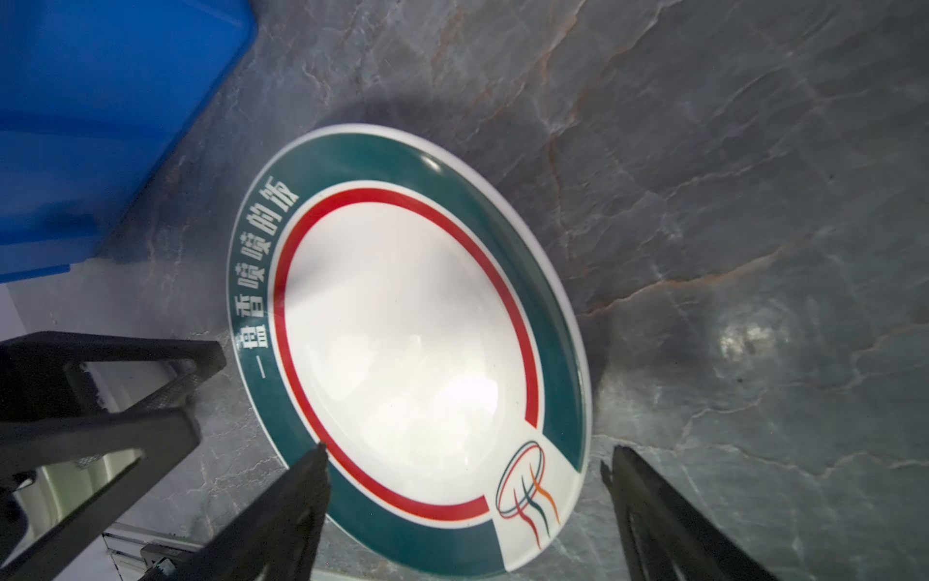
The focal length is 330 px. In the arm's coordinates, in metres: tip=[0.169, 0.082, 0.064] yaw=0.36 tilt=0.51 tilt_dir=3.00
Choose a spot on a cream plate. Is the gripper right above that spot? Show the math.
Cream plate: pixel (404, 325)
Going straight down, the gripper lands at: (514, 389)
Gap right in the picture ≈ -0.055 m
Gap up in the picture ≈ 0.015 m
Picture right, in the arm's axes = (cos(yaw), sin(yaw)) = (cos(0.36), sin(0.36)) = (0.936, 0.352)
Picture up, in the arm's axes = (-sin(yaw), cos(yaw)) = (-0.352, 0.936)
Move = gap right × picture right + gap up × picture up = -0.055 × (0.936, 0.352) + 0.015 × (-0.352, 0.936) = (-0.057, -0.005) m
Goal = tip + move = (0.169, 0.082) + (-0.057, -0.005) = (0.112, 0.077) m
Length of the move = √((-0.057)² + (-0.005)²) = 0.057 m
Lined up (within 0.02 m)? 0.057 ≥ 0.02, so no
